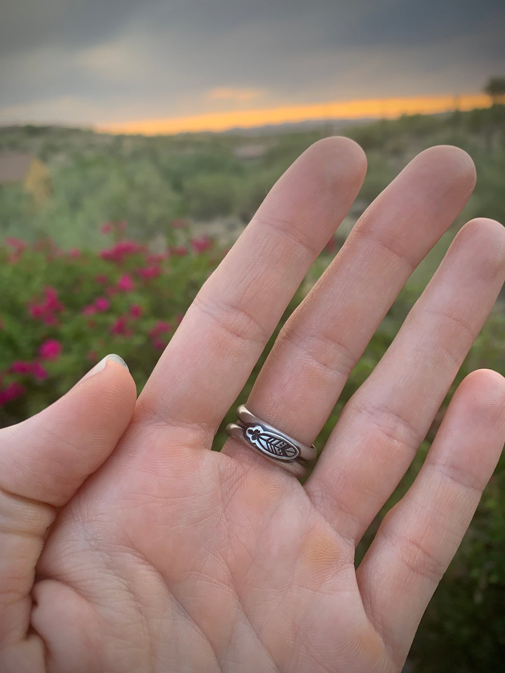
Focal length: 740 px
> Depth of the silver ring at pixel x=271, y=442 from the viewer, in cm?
15.7cm
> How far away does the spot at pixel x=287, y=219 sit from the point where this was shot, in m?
0.159m
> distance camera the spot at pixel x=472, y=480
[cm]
16.0cm
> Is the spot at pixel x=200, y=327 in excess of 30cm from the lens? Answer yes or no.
no
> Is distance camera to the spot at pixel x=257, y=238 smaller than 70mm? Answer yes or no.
no
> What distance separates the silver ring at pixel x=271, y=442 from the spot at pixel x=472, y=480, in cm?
4.5cm
